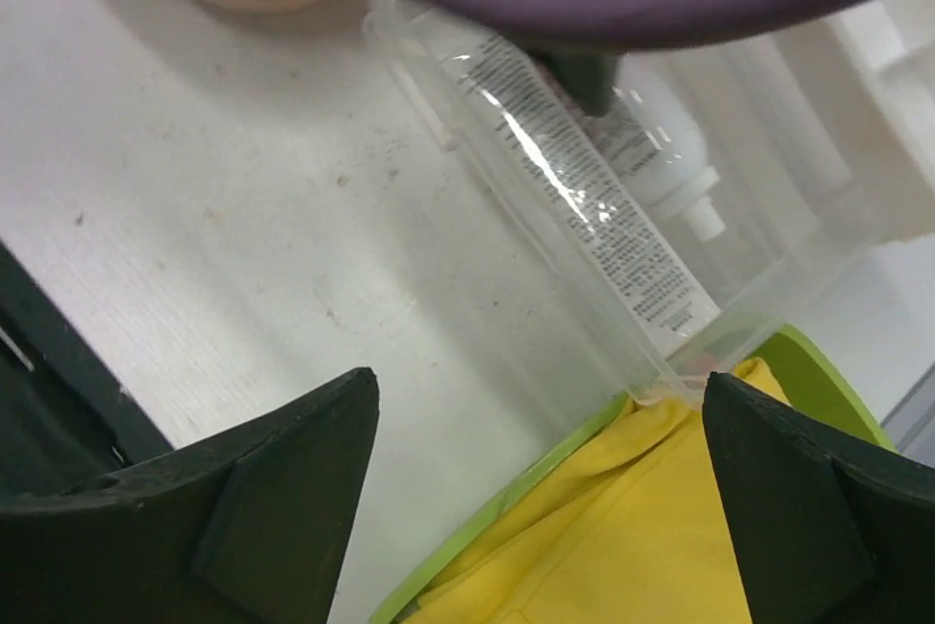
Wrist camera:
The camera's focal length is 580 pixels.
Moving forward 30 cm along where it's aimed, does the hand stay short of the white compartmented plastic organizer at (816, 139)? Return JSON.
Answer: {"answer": false}
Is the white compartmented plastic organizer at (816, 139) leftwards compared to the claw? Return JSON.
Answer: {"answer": false}
